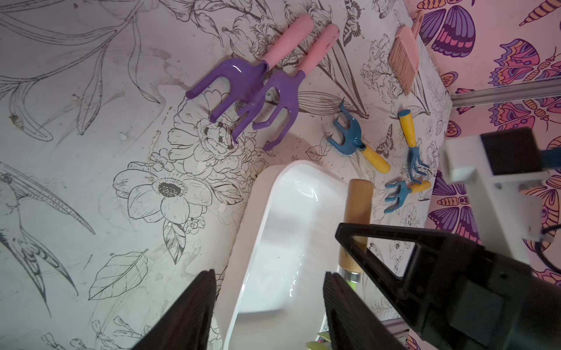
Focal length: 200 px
If the wooden handle at (361,187) switched sides relative to the gripper, would it end up on the camera's left?
A. no B. yes
B.
Suppose a leash fixed at the camera lets a toy go as far as the yellow handle at (375,158) at most. Could the toy get to the wooden handle at (361,187)?
A. no B. yes
B.
Compared with the yellow handle at (375,158), does the wooden handle at (361,187) need the focus ring turned more toward infinity?
A. yes B. no
B.
